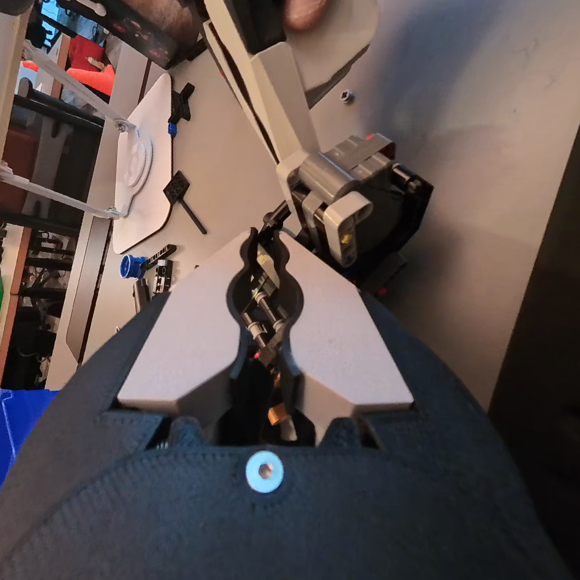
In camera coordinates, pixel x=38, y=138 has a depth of 104 centimeters.
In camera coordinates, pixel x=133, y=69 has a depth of 46 centimeters.
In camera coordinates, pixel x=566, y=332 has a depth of 11 centimeters.
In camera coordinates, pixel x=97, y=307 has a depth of 46 centimeters.
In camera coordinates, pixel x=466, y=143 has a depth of 15 centimeters.
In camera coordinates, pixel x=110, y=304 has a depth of 42 centimeters.
